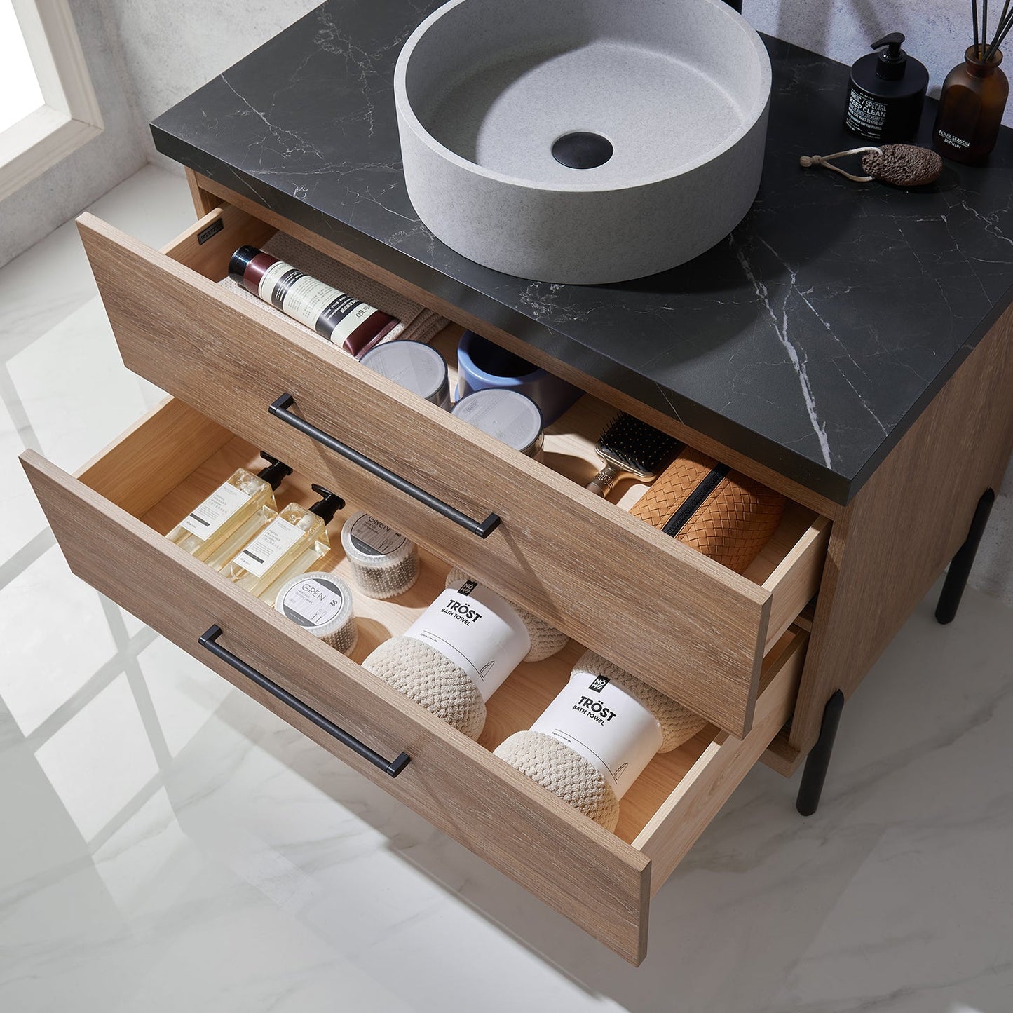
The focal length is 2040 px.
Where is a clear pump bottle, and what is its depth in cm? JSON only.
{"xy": [231, 514], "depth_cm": 249.4}
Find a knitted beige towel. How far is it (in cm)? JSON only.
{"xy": [350, 284], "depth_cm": 248.8}
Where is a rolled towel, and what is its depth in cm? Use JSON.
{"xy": [594, 739], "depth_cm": 223.2}
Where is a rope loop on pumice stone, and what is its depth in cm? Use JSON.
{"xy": [887, 164], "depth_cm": 225.6}
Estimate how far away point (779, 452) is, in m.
2.079
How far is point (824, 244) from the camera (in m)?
2.236
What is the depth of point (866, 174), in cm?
229.1
